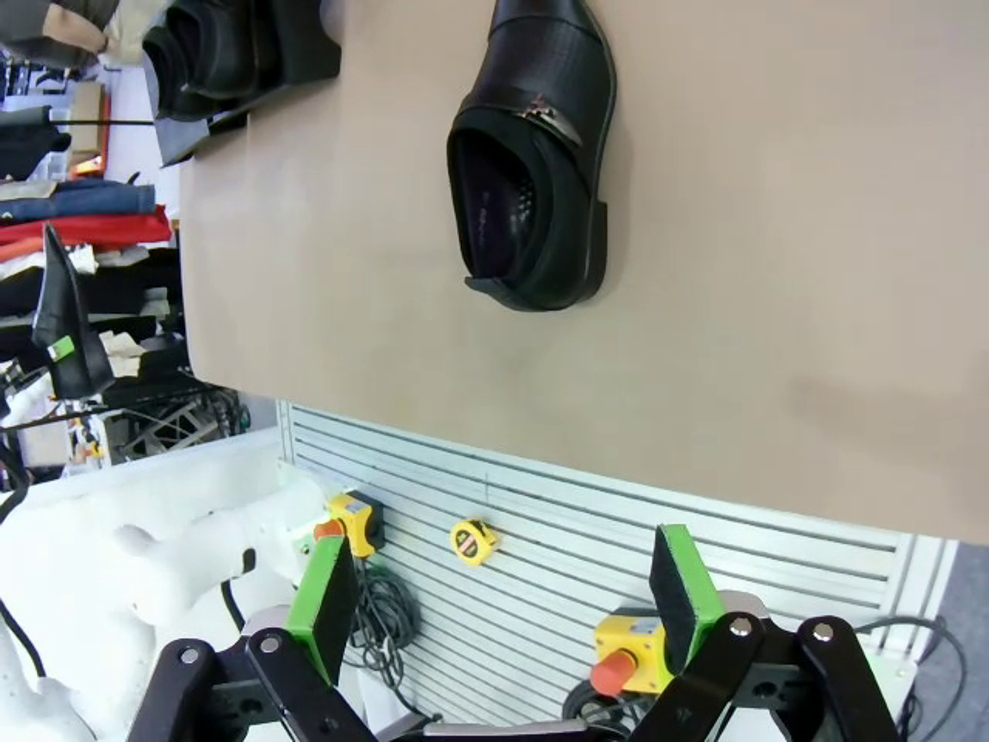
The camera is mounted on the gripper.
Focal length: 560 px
Query: Which arrow key, left or right, moves a cursor on this image from the carried shoe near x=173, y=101 toward the yellow tape measure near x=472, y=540?
Result: Right
Query: If the photo were rotated 360 degrees, which side would the carried shoe end up on, right or left?
Result: Left
